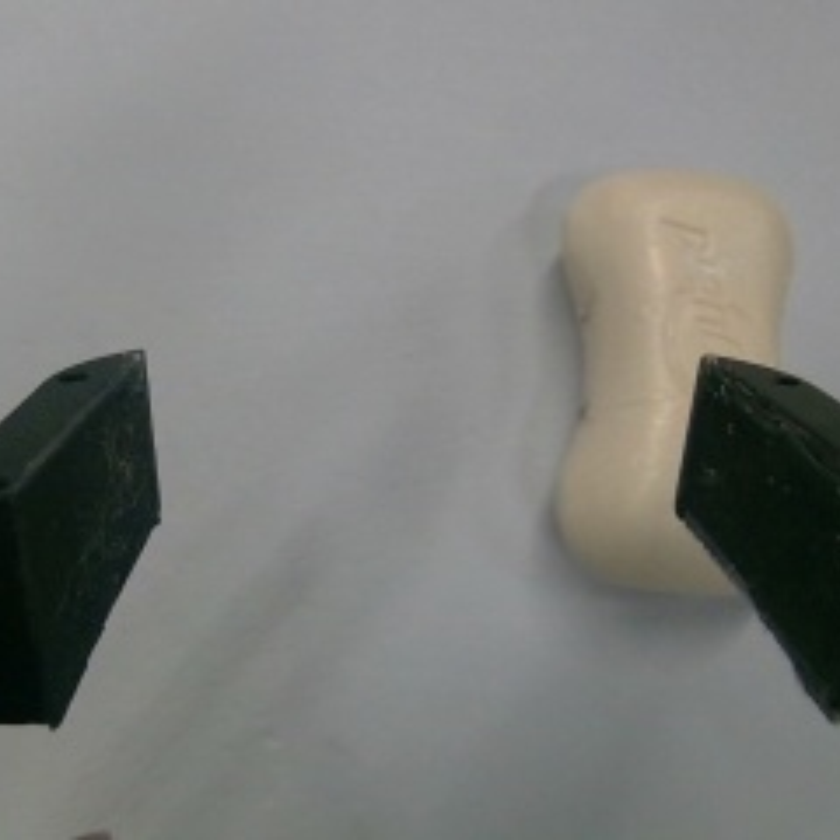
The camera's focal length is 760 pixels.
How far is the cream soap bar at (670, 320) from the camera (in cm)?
16.5
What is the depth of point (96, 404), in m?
0.09
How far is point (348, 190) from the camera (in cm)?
19.5
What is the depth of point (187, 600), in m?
0.17
